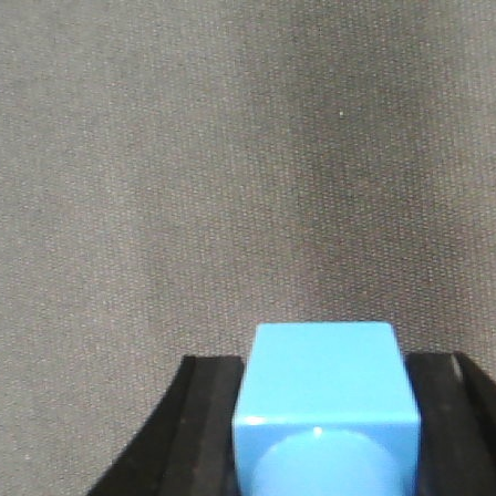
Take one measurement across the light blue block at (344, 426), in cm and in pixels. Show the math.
Real span: about 2.7 cm
Endpoints: (233, 426), (419, 426)
Apparent span = 419 - 233 = 186 px
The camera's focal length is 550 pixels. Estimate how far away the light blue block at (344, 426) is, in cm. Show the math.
Depth = focal length * real span / apparent span = 550 * 2.7 / 186 = 8.0 cm
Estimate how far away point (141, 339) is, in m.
0.230
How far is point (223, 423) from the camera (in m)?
0.088
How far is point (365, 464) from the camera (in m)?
0.077
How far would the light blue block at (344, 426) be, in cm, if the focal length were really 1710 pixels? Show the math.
Depth = focal length * real span / apparent span = 1710 * 2.7 / 186 = 24.8 cm
